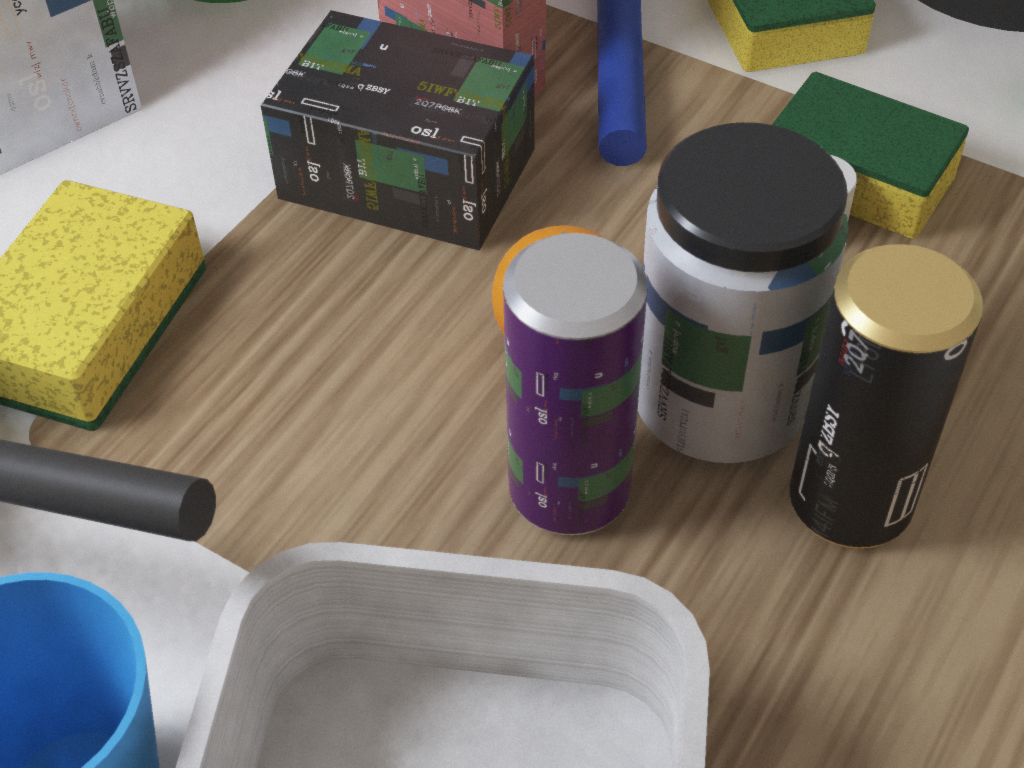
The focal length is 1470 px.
Ranking the can near column 882, row 392 and the box near column 402, row 128 by depth, the farther comes out as the box.
Measured point to point, the sponge near column 880, row 149 and the can near column 882, row 392 are 23 cm apart.
The distance from the camera to the sponge near column 880, row 149 is 73 cm.
When pixel column 705, row 355 and pixel column 528, row 215 are compared by camera distance, the farther is pixel column 528, row 215.
From where the picture was taken, pixel column 534, row 734 is about 56 cm away.
